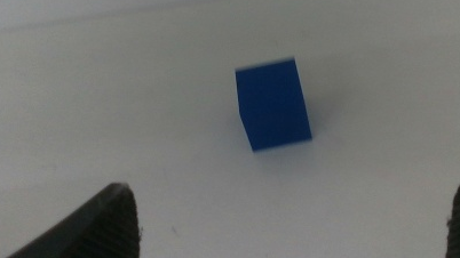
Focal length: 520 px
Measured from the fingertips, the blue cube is 264 mm away.
